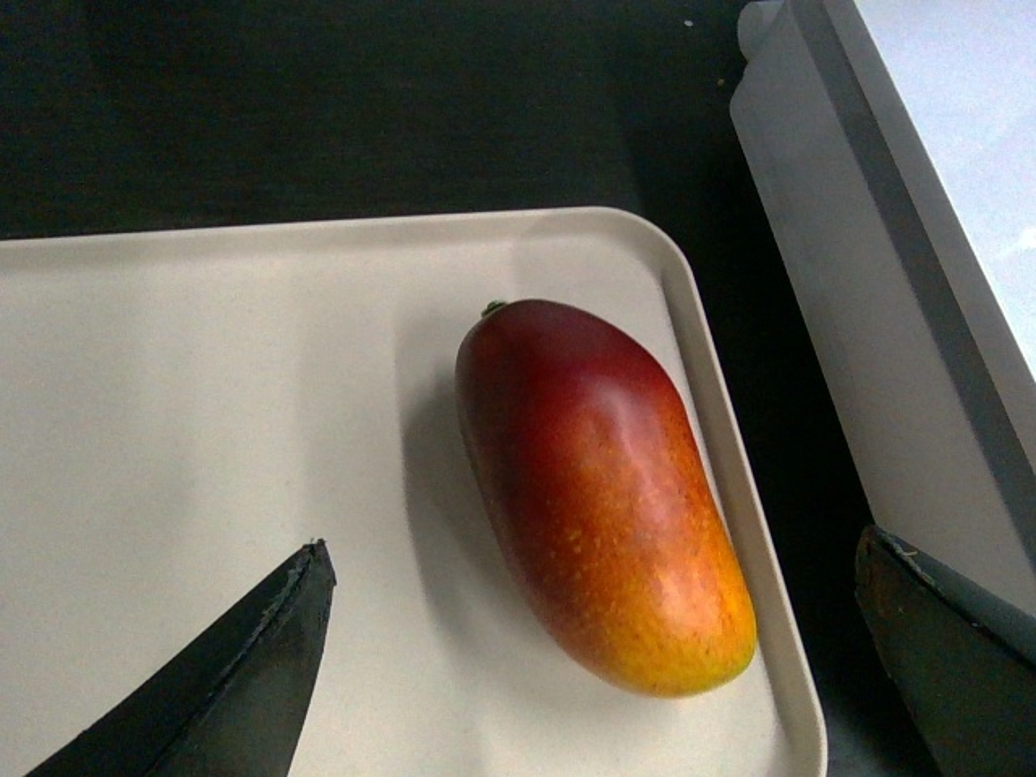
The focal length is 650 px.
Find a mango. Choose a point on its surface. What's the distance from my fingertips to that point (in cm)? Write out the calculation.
Where the fingertips would meet: pixel (591, 552), depth: about 10.0 cm
Mango: pixel (601, 492), depth: about 15.1 cm
Ahead = object depth - fingertip depth = 15.1 - 10.0 = 5.1 cm
Right of the fingertips: about 0.7 cm
Down from the fingertips: about -0.2 cm
Straight-line distance = sqrt(ahead^2 + right^2 + down^2) = sqrt(5.1^2 + 0.7^2 + (-0.2)^2) = 5.2 cm
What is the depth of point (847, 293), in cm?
20.8
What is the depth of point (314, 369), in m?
0.220
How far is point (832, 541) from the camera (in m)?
0.217
